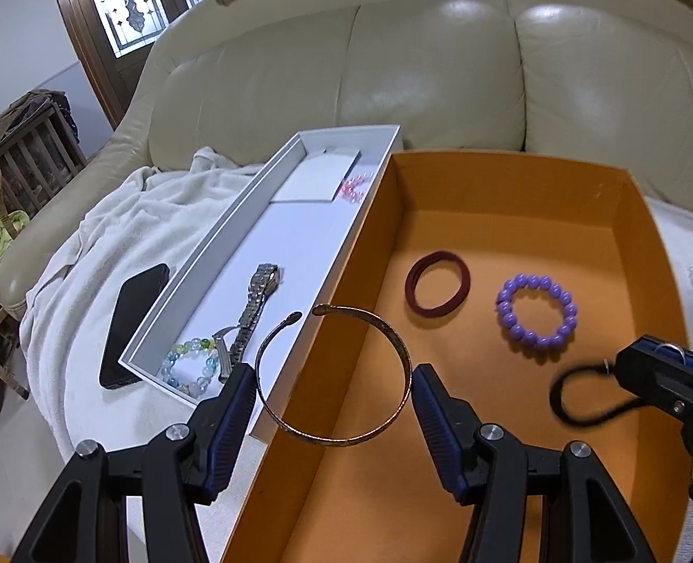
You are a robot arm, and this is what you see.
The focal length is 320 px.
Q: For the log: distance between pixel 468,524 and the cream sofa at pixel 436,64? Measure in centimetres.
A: About 44.7 centimetres.
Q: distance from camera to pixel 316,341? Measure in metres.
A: I'd say 0.153 metres.
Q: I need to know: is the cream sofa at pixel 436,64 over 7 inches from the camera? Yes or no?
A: yes
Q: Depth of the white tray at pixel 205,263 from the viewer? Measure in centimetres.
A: Roughly 26.9 centimetres from the viewpoint.
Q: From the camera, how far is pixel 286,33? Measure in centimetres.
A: It's 41.0 centimetres away.
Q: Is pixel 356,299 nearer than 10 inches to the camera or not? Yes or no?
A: yes
